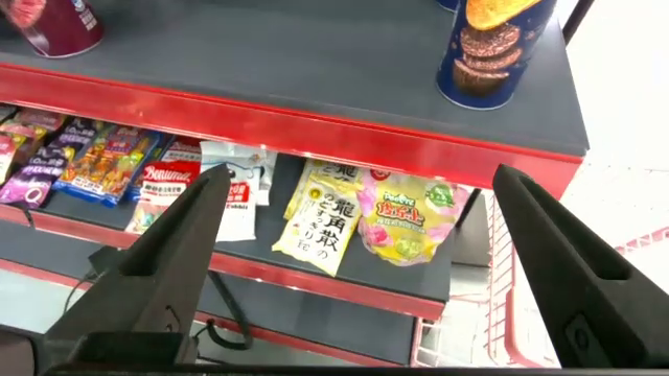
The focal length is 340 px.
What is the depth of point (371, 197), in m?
0.564
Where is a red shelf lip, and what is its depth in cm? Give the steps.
Position in the image: (368, 144)
Edges: (284, 151), (291, 110)
Apparent span = sqrt((291 - 284)**2 + (151 - 110)**2) = 42 px
True span ~ 3.8 cm
Depth = focal length * true span / apparent span = 340 * 3.8 / 42 = 30.8 cm
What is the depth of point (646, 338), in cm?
6.4
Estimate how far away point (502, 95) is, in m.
0.271
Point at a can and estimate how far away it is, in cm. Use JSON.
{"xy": [500, 25], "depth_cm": 22.3}
